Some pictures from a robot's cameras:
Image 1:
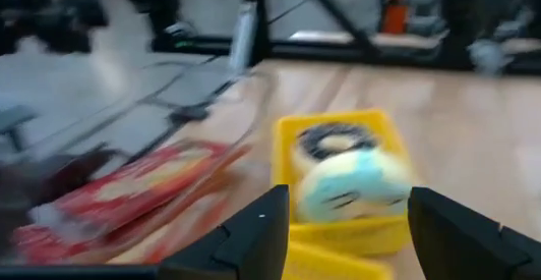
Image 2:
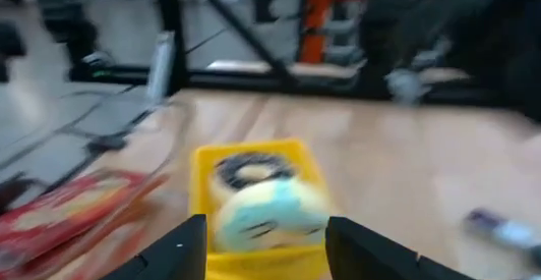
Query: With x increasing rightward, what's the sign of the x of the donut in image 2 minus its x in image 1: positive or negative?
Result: negative
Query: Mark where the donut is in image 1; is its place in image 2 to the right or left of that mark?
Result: left
